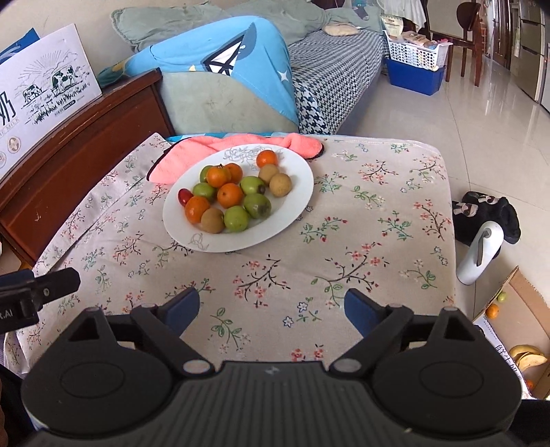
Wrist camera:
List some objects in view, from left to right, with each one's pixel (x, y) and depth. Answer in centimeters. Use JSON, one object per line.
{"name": "red fruit", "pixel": [184, 195], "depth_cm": 33.0}
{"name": "pink towel", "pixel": [186, 153], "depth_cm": 41.8}
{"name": "orange fruit", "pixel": [194, 208], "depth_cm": 30.1}
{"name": "green fruit", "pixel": [204, 189], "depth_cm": 32.1}
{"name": "brown round fruit", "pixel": [212, 221], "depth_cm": 28.7}
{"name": "orange fruit", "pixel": [217, 176], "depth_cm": 31.1}
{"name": "orange fruit", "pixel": [230, 195], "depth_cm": 30.3}
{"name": "green fruit", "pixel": [236, 219], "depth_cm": 27.8}
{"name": "orange fruit", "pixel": [236, 172], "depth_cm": 33.9}
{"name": "green fruit", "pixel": [249, 185], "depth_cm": 30.9}
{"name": "green fruit", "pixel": [257, 205], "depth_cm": 28.4}
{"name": "orange fruit", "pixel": [265, 157], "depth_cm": 34.2}
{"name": "brown round fruit", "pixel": [280, 184], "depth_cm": 30.4}
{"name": "white oval plate", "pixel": [285, 210], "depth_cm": 29.4}
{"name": "white laundry basket", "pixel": [403, 52], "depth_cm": 117.0}
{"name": "blue plastic bin", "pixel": [424, 81], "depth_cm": 122.5}

